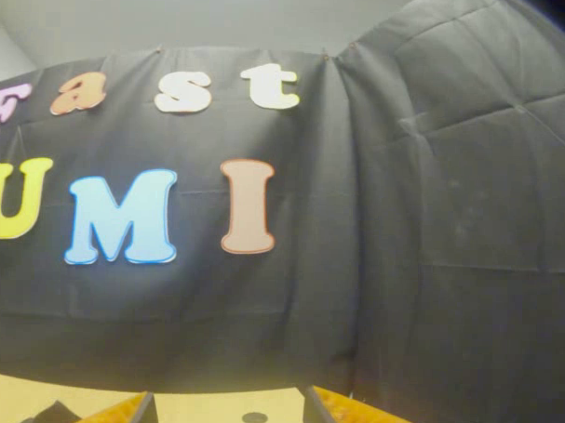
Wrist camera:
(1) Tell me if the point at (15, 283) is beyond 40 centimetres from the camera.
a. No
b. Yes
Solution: b. Yes
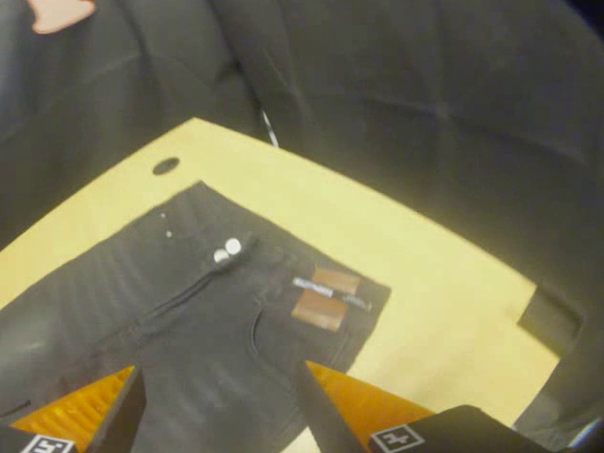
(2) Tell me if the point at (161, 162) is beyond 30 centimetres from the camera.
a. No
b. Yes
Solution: b. Yes
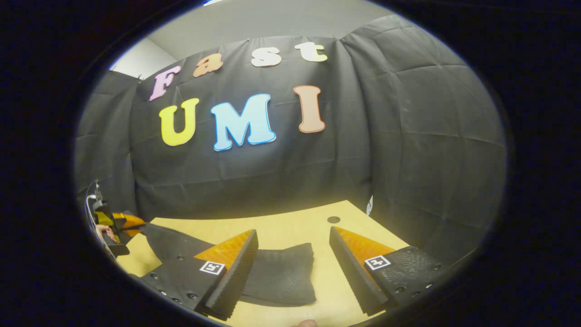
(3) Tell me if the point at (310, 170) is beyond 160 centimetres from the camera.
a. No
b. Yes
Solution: a. No
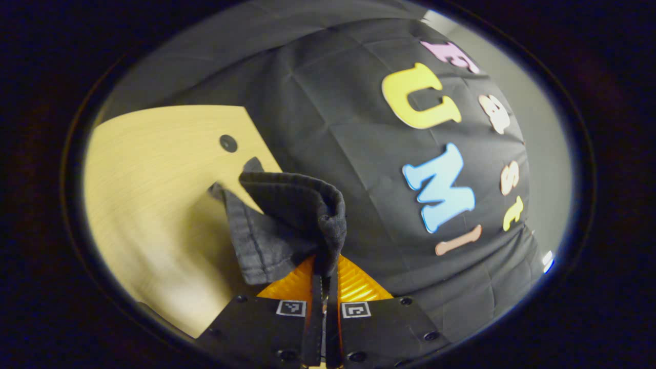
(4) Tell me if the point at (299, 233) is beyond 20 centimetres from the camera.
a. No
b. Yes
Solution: a. No
